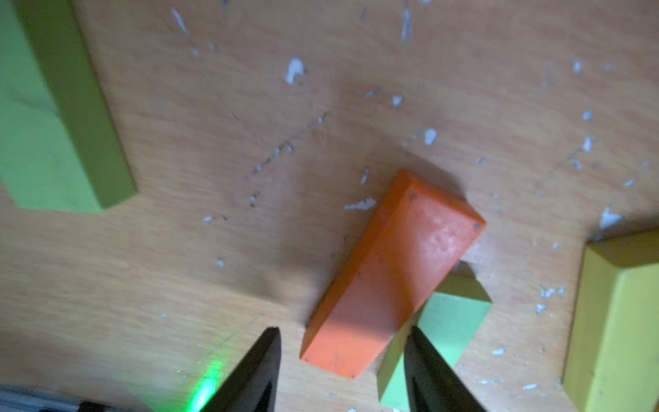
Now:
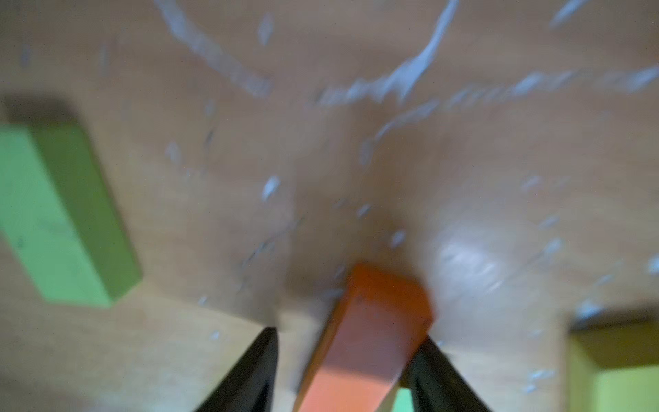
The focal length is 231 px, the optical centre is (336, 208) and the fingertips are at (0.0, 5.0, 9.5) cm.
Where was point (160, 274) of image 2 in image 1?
[158, 185]
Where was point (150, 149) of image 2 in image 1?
[148, 15]
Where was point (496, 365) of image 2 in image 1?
[512, 282]
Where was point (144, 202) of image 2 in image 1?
[140, 90]
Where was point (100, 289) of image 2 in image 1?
[88, 194]
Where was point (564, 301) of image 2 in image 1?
[585, 211]
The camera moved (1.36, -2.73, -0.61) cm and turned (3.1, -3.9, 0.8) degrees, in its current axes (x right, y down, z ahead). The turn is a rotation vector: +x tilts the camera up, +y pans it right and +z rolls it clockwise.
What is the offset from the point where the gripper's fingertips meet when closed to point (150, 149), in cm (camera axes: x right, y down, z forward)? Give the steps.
Match in image 1: (148, 15)
Lens distortion: small
Without the rotation = (148, 15) rotated by (-3.1, 3.9, -0.8) degrees = (177, 46)
Parallax in y = 46 - 149 = -103 px
Pixels from centre = 46 - 208 = -162 px
Depth = (focal length * move down - pixels from centre * move ahead) / parallax = (231 * (-2.73) - (-162) * (-0.61)) / (-103) = (-630.63 - 98.82) / (-103) = -729.45 / (-103) = 7.1 cm
Right of the camera = (x - centre x) * depth / focal length = (150 - 336) * 7.1 / 231 = -5.7 cm
Down from the camera = (y - centre y) * depth / focal length = (149 - 208) * 7.1 / 231 = -1.8 cm
Offset = (right, down, depth) - fingertips = (-5.7, -1.8, 7.1) - (0.0, 5.0, 9.5) = (-5.7, -6.8, -2.4) cm
Between the fingers? no
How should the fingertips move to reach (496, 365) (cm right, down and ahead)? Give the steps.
Match in image 1: (512, 282)
Lens distortion: small, but non-square pixels can throw off triangulation
Estimated depth: about 9.7 cm
Right of the camera: about 6.7 cm
Down from the camera: about 6.2 cm
Offset = (right, down, depth) - fingertips = (6.7, 6.2, 9.7) - (0.0, 5.0, 9.5) = (6.7, 1.2, 0.2) cm
Between the fingers? no
